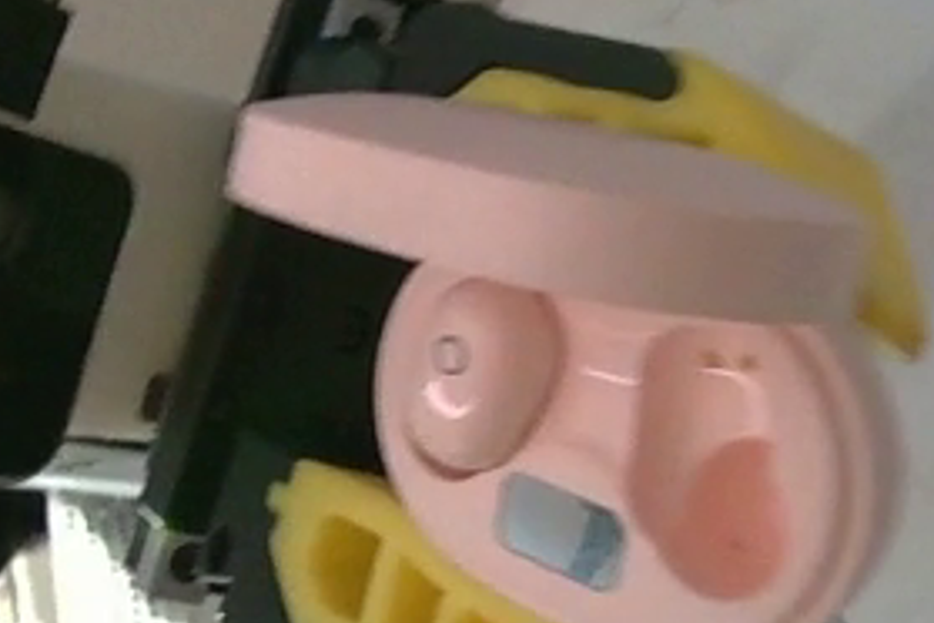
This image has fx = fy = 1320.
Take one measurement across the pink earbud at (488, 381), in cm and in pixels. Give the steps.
Actual span ≈ 1.4 cm
Endpoints: (423, 367), (547, 395)
Apparent span = √((547 - 423)² + (395 - 367)²) = 127 px
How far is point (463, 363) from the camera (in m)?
0.13
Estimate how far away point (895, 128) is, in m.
0.47
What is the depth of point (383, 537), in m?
0.15
